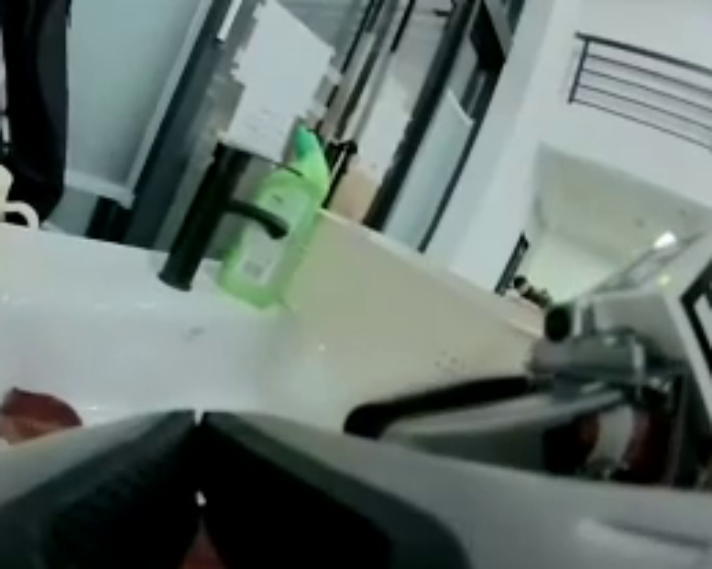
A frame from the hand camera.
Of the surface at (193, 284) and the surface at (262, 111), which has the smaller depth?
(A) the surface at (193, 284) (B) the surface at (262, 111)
A
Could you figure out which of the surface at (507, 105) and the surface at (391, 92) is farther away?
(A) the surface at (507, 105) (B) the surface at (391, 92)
A
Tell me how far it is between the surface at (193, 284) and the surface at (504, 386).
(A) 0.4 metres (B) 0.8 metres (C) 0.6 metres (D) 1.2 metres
A
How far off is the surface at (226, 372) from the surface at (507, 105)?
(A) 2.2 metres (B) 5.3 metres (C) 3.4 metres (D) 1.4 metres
C
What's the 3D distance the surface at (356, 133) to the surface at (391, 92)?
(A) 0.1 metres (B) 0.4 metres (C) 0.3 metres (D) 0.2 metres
B
